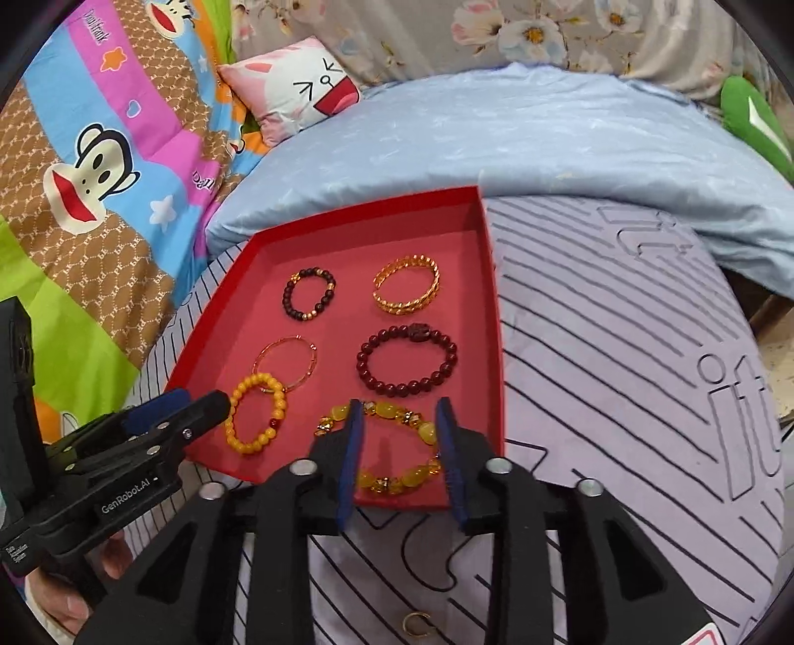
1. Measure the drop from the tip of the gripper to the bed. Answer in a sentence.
The drop is 0.048 metres.
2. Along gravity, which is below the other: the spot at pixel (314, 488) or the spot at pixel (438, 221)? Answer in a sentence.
The spot at pixel (438, 221) is lower.
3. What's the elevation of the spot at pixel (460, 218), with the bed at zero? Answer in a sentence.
Its height is 0.015 metres.
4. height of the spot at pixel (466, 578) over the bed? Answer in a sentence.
Its height is 0.000 metres.
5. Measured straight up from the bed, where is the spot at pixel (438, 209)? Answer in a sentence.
It's 0.028 metres up.
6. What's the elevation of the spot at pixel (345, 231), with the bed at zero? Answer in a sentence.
It's 0.023 metres up.
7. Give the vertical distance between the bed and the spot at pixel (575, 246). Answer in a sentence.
It's 0.000 metres up.
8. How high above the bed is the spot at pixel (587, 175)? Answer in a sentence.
It's 0.022 metres up.
